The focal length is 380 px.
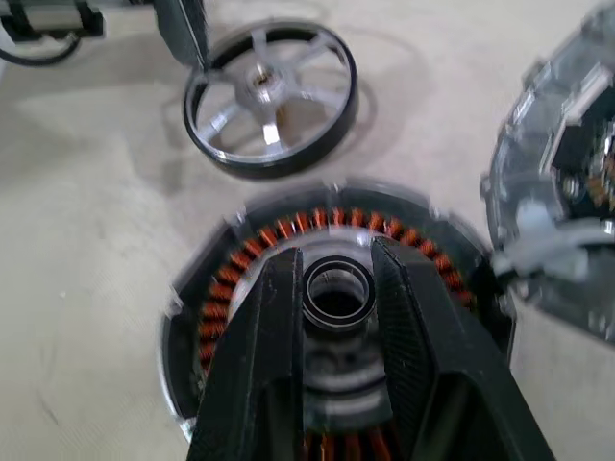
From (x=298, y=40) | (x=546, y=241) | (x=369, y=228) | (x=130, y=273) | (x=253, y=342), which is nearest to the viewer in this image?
(x=253, y=342)

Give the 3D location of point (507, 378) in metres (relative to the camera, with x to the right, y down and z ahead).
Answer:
(0.032, 0.023, 0.057)

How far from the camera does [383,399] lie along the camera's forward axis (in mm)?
93

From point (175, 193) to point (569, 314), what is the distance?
0.16 metres

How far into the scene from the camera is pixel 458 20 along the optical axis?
9.66 inches

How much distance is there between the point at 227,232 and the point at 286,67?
0.09 m

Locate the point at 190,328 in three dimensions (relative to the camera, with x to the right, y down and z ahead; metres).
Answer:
(-0.032, 0.029, 0.110)

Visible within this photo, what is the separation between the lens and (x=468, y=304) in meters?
0.10

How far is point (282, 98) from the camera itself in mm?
171

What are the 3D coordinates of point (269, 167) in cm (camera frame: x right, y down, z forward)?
(-1.4, -2.8, 16.6)

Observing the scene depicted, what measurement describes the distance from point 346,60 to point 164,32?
0.08 m

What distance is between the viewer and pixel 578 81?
0.10 m

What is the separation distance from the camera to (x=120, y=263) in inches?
6.32

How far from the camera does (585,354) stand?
0.11 meters

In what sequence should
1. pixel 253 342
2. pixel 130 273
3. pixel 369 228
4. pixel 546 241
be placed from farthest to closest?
1. pixel 130 273
2. pixel 369 228
3. pixel 546 241
4. pixel 253 342

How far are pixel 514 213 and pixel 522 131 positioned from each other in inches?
0.96

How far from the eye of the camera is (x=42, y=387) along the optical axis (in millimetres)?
132

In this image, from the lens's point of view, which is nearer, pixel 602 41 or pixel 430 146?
pixel 602 41

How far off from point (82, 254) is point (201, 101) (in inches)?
3.74

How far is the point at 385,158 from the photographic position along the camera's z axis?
17.8 centimetres

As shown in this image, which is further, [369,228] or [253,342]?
[369,228]

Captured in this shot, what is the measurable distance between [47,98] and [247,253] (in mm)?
221

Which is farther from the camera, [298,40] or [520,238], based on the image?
[298,40]
